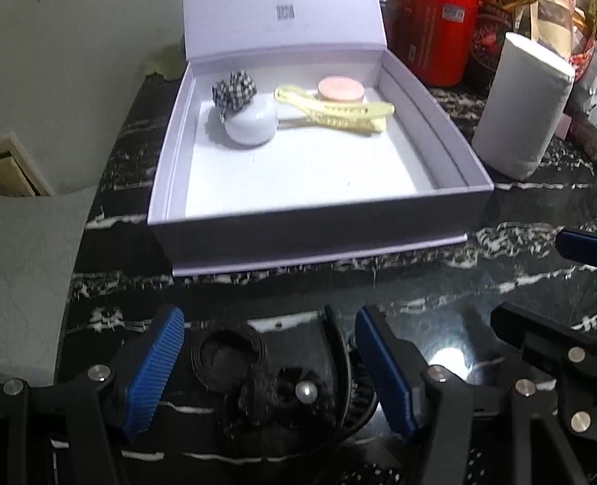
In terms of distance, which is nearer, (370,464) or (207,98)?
(370,464)

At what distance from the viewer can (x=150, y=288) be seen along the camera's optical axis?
20.7 cm

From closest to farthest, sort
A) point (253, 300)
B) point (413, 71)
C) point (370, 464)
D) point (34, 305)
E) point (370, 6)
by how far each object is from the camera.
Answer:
point (370, 464), point (253, 300), point (370, 6), point (413, 71), point (34, 305)

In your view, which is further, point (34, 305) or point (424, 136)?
point (34, 305)

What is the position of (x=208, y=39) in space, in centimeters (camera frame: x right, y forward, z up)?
(-9.2, 27.8, 21.5)

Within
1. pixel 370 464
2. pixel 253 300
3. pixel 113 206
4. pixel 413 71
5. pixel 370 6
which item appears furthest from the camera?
pixel 413 71

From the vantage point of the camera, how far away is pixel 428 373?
0.08 meters

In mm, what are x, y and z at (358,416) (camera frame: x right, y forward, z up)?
(33, 147, -91)

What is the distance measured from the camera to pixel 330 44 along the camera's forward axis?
0.964 ft

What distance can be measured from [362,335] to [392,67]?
29.7 centimetres

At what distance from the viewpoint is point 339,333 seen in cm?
17.3

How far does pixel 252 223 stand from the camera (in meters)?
0.18

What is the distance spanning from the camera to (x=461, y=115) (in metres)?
0.33

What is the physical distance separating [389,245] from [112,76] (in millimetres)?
589

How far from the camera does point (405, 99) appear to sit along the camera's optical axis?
28.5 centimetres

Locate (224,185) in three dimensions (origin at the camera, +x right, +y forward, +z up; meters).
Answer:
(-0.061, 0.255, 0.047)

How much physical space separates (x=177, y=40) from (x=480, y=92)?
506 millimetres

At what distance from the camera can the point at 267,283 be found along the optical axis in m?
0.21

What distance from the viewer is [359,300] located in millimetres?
204

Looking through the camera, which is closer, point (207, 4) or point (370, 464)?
point (370, 464)

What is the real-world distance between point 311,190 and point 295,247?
0.07m

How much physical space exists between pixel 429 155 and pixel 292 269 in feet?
0.53

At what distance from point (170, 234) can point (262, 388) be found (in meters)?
0.10
